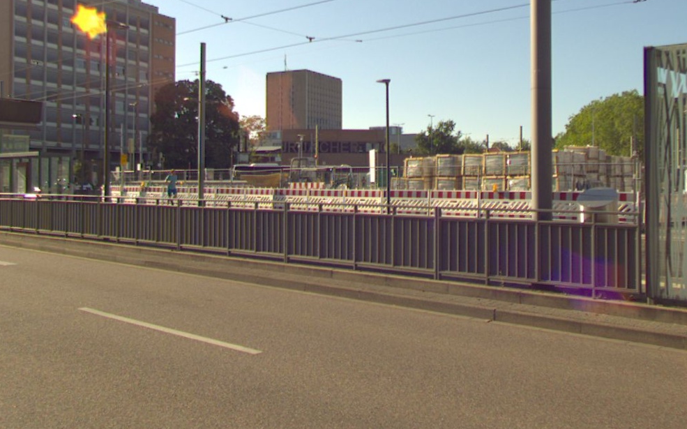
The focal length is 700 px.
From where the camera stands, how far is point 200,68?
29025 mm

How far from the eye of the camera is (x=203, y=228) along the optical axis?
40.6 ft

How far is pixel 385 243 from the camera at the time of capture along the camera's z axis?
32.0 ft

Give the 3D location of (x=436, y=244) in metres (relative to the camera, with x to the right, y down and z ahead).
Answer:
(1.22, 0.38, 9.21)

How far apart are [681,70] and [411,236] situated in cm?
386

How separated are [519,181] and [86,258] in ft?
50.7

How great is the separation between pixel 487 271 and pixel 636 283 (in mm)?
1786

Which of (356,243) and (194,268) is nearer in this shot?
(356,243)

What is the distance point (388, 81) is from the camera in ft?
74.5

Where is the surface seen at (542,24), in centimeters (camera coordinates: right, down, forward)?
(239, -221, 824)

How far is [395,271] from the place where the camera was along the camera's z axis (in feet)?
32.6

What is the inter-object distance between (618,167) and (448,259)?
2170 centimetres

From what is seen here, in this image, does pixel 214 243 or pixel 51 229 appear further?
pixel 51 229

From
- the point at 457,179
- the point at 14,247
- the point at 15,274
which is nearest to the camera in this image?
the point at 15,274

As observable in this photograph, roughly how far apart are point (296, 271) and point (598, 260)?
181 inches

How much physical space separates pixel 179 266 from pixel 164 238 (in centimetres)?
153

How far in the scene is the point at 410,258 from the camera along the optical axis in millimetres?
9468

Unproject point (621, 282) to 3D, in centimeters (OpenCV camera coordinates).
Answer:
(303, 71, 769)

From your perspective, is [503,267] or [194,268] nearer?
[503,267]

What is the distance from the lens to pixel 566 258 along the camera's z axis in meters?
8.08

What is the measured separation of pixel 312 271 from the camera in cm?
1044

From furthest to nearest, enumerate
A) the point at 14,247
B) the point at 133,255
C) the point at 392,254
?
1. the point at 14,247
2. the point at 133,255
3. the point at 392,254

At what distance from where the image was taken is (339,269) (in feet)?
34.0
